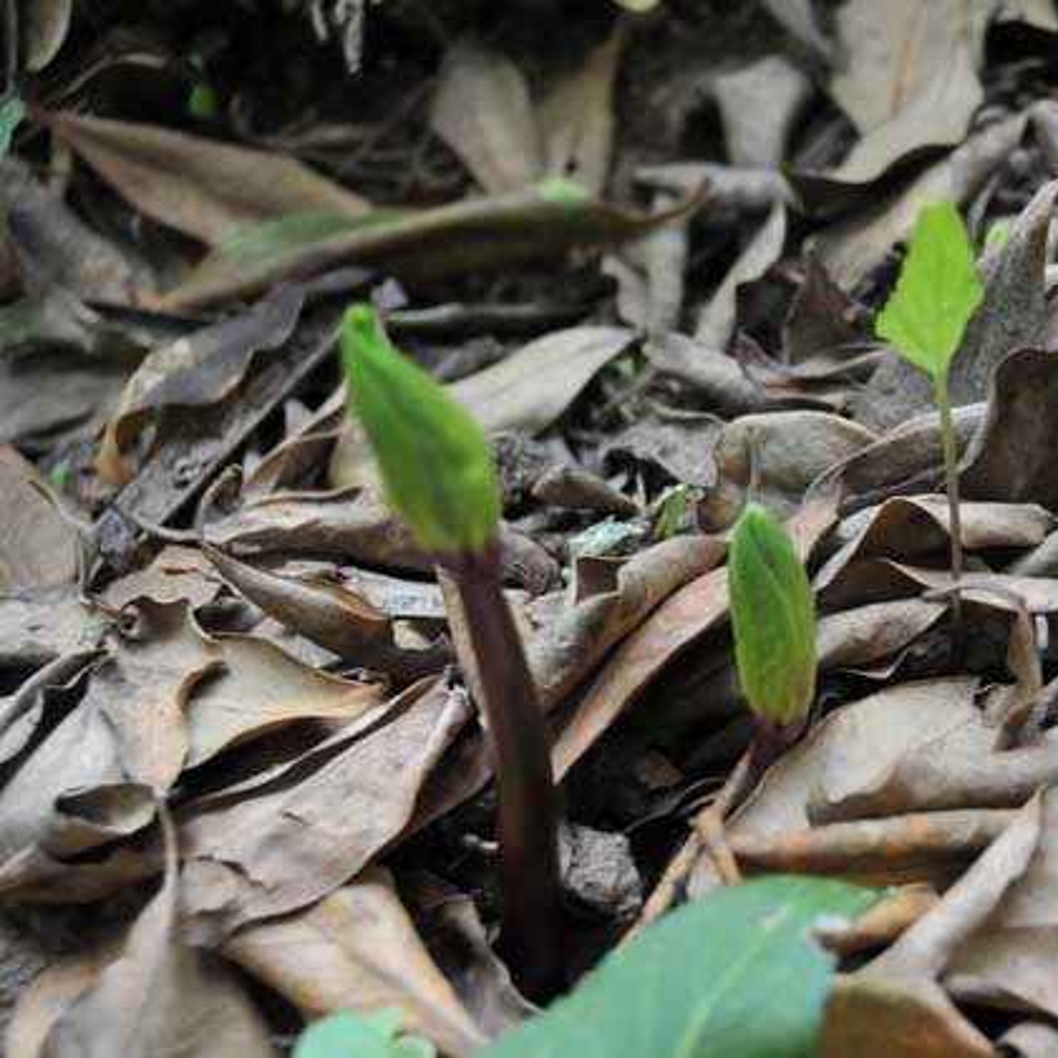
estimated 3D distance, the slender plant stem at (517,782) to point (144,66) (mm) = 336
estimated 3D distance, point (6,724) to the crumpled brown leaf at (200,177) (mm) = 250
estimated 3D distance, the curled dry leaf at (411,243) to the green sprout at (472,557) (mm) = 269
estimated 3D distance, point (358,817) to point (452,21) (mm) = 331
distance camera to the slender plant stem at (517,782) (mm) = 385
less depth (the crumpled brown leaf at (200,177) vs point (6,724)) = point (6,724)
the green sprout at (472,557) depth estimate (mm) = 363
